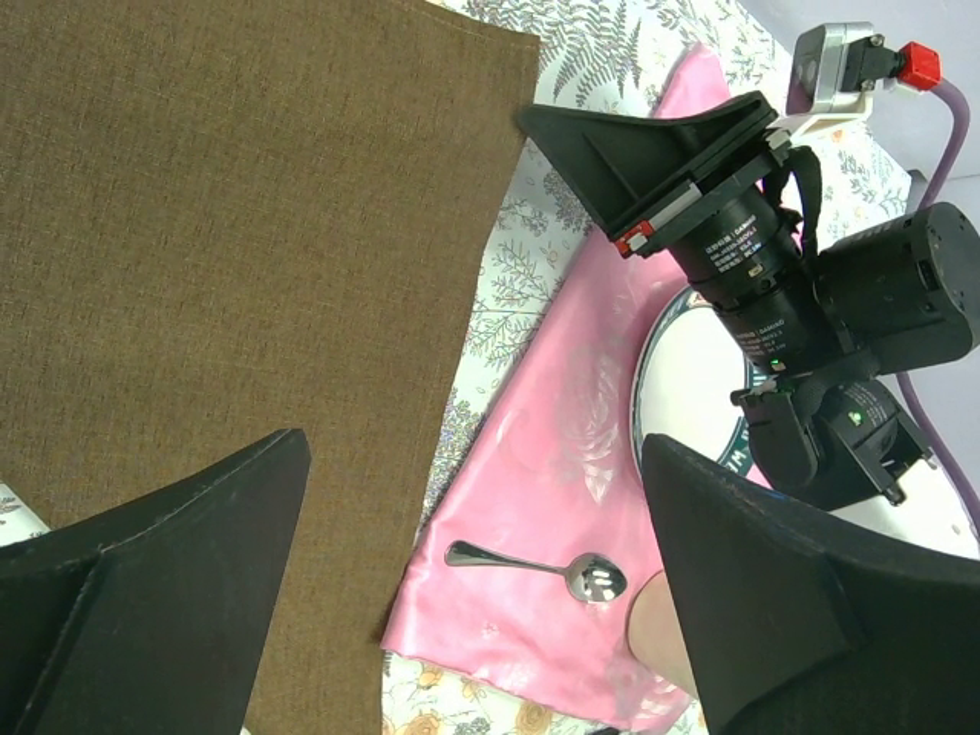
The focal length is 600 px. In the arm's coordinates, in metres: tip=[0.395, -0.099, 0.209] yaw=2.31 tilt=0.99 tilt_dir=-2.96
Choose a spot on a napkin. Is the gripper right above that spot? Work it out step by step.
Napkin: pixel (545, 490)
Going straight down, the gripper lands at: (243, 383)
Gap right in the picture ~ 0.203 m
Gap up in the picture ~ -0.089 m
Picture right, in the arm's axes = (cos(yaw), sin(yaw)) = (cos(2.31), sin(2.31)) = (-0.674, 0.739)
Picture up, in the arm's axes = (-sin(yaw), cos(yaw)) = (-0.739, -0.674)
Move = gap right * picture right + gap up * picture up = 0.203 * (-0.674, 0.739) + (-0.089) * (-0.739, -0.674) = (-0.071, 0.210) m
Target = tip + move = (0.395, -0.099) + (-0.071, 0.210) = (0.324, 0.111) m
Distance to move = sqrt((-0.071)**2 + 0.210**2) = 0.222 m
Lined up (within 0.02 m)? 0.222 >= 0.02, so no
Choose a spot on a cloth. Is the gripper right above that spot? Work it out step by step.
Cloth: pixel (253, 190)
Going straight down, the gripper lands at: (243, 383)
Gap right in the picture ~ 0.007 m
Gap up in the picture ~ 0.092 m
Picture right, in the arm's axes = (cos(yaw), sin(yaw)) = (cos(2.31), sin(2.31)) = (-0.674, 0.739)
Picture up, in the arm's axes = (-sin(yaw), cos(yaw)) = (-0.739, -0.674)
Move = gap right * picture right + gap up * picture up = 0.007 * (-0.674, 0.739) + 0.092 * (-0.739, -0.674) = (-0.073, -0.057) m
Target = tip + move = (0.395, -0.099) + (-0.073, -0.057) = (0.322, -0.156) m
Distance to move = sqrt((-0.073)**2 + (-0.057)**2) = 0.093 m
Lined up (within 0.02 m)? 0.093 >= 0.02, so no
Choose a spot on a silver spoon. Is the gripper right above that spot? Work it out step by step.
Silver spoon: pixel (593, 581)
Going straight down, the gripper lands at: (243, 383)
Gap right in the picture ~ 0.249 m
Gap up in the picture ~ -0.165 m
Picture right, in the arm's axes = (cos(yaw), sin(yaw)) = (cos(2.31), sin(2.31)) = (-0.674, 0.739)
Picture up, in the arm's axes = (-sin(yaw), cos(yaw)) = (-0.739, -0.674)
Move = gap right * picture right + gap up * picture up = 0.249 * (-0.674, 0.739) + (-0.165) * (-0.739, -0.674) = (-0.046, 0.295) m
Target = tip + move = (0.395, -0.099) + (-0.046, 0.295) = (0.349, 0.196) m
Distance to move = sqrt((-0.046)**2 + 0.295**2) = 0.299 m
Lined up (within 0.02 m)? 0.299 >= 0.02, so no
